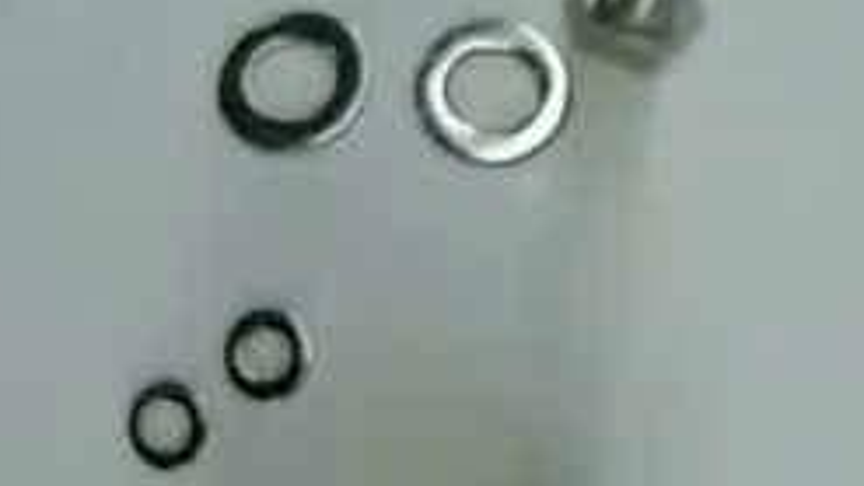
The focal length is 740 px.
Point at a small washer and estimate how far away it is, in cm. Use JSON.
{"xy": [508, 40], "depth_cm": 16.4}
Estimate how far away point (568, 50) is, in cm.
16.6
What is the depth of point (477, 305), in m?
0.152
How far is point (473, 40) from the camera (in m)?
0.163
